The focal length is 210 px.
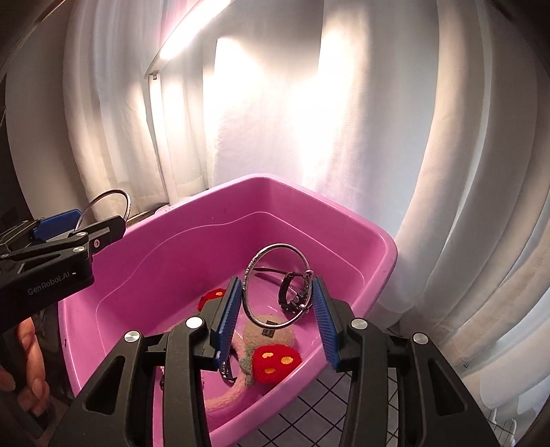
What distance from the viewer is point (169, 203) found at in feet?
1.80

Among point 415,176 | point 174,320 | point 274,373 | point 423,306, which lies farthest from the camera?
point 174,320

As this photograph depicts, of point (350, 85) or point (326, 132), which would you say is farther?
point (326, 132)

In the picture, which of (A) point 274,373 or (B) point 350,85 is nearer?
(B) point 350,85

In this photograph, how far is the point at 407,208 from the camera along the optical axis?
228mm

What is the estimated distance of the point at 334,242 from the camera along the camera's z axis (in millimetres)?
286

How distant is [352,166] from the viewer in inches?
9.25

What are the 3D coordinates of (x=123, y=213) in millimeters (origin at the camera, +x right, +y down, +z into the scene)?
(-469, -73, 532)

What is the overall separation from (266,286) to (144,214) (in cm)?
45.3

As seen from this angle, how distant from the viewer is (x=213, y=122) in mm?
328

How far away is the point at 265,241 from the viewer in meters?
0.39

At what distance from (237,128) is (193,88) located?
288mm

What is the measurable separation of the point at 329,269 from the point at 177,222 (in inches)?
9.15

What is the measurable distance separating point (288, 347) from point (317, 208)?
0.20m

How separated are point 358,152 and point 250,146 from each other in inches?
8.49

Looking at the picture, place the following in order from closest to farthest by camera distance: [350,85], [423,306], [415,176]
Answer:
1. [350,85]
2. [415,176]
3. [423,306]

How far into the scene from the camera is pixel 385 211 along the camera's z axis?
248mm

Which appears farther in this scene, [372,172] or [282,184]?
[282,184]

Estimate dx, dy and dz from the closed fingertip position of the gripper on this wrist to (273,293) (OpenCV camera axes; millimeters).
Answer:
(-4, 69, 254)

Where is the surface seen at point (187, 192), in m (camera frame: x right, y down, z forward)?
(-0.268, -0.135, 0.601)

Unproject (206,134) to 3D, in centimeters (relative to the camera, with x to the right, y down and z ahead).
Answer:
(-17.7, -26.3, 48.0)

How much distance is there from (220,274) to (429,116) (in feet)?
1.31

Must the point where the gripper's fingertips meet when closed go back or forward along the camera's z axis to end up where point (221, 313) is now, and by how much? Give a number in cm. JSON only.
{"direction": "back", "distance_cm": 4.4}

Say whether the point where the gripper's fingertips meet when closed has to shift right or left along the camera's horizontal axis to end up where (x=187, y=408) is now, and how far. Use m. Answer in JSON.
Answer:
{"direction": "left", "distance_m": 0.025}

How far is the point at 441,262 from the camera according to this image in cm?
22.1

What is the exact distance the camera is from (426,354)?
52 mm

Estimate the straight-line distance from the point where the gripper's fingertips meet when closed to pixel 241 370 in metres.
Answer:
0.18
